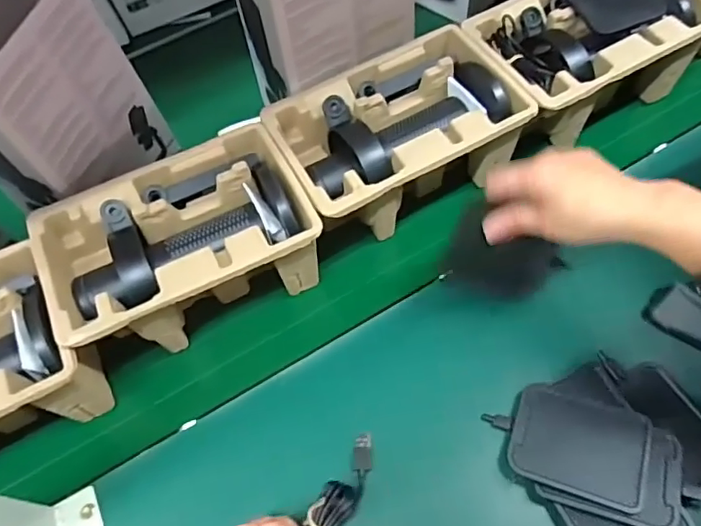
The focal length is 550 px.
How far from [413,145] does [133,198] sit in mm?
258

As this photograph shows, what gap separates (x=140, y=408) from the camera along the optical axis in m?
0.520

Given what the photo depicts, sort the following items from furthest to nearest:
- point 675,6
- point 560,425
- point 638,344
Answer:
point 675,6 > point 638,344 > point 560,425

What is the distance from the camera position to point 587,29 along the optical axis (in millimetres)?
574

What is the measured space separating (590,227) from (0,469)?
527 mm

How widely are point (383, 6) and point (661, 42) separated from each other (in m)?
0.272

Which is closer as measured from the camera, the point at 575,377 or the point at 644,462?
the point at 644,462

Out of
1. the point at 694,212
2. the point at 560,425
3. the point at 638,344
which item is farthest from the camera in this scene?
the point at 638,344

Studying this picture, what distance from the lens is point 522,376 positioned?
21.86 inches

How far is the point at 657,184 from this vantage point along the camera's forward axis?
36.9 cm

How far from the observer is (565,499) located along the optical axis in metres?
0.415

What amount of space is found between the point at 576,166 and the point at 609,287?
164 mm

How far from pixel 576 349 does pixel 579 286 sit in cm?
6.1

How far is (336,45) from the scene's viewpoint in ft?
1.731

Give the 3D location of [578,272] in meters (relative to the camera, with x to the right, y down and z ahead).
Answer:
(0.218, 0.009, 0.526)

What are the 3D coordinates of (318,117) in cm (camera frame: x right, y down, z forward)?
(-3.2, -14.4, 54.4)

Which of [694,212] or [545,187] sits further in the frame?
[545,187]

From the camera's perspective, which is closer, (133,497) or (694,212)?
(694,212)

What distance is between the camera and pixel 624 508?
1.317 feet

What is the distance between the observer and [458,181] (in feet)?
1.914

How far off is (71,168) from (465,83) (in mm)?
386

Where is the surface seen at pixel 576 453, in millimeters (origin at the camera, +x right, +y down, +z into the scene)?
(176, 149, 429)

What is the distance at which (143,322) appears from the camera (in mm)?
451
